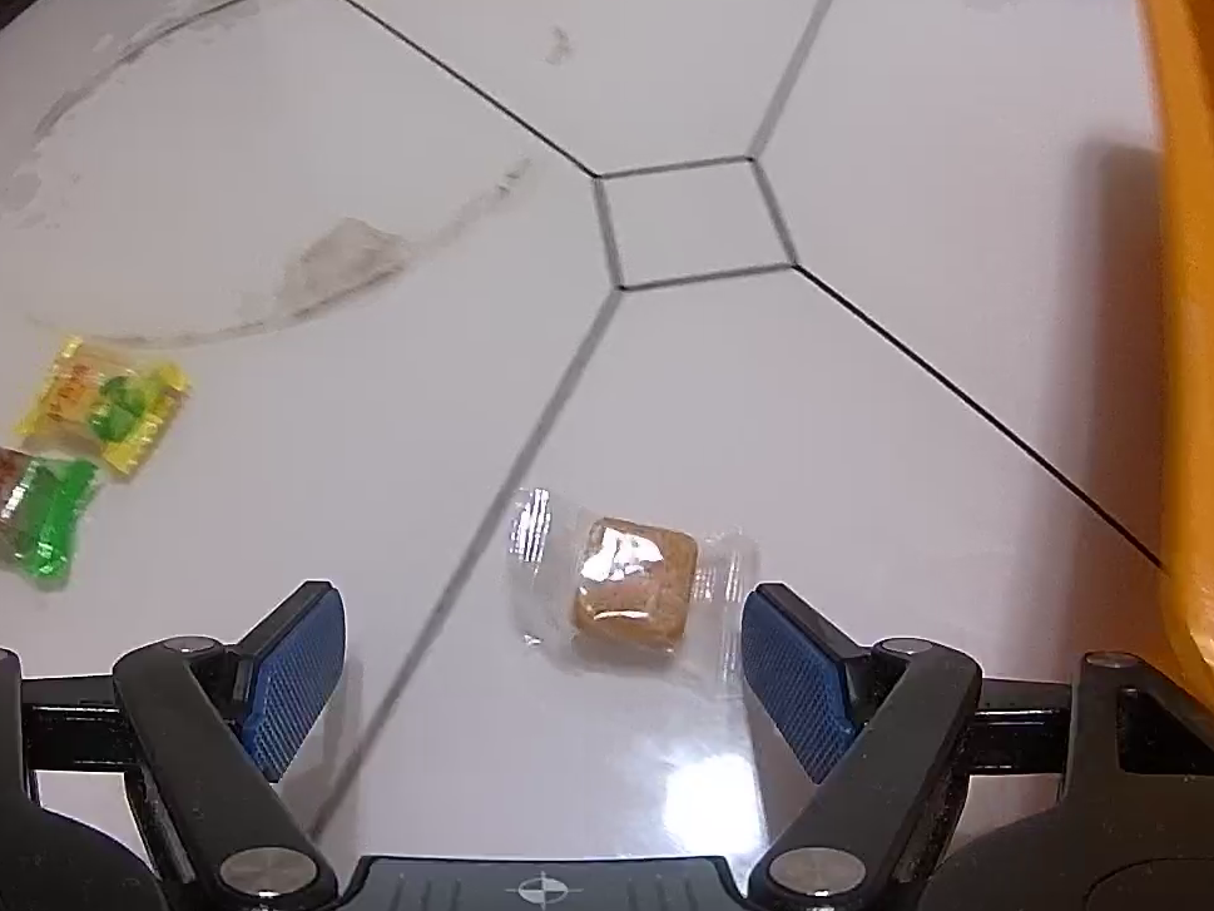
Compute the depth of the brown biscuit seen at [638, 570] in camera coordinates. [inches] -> 6.4
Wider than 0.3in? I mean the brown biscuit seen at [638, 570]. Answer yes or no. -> yes
